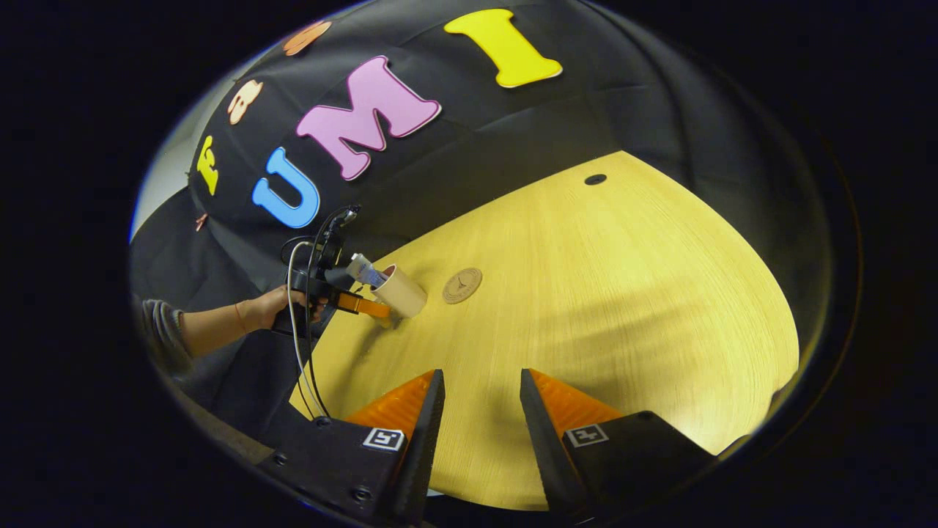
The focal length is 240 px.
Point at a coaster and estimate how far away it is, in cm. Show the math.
Pixel: (462, 284)
Edges: (444, 299), (481, 271)
Apparent size = √((481 − 444)² + (299 − 271)²) = 46 px
Actual size ≈ 8.9 cm
Depth = focal length × actual size / apparent size = 240 × 8.9 / 46 = 46.4 cm
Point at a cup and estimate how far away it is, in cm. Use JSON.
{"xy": [401, 293], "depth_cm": 43.8}
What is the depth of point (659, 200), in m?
0.282
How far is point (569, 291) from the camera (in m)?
0.275
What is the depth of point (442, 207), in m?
0.705
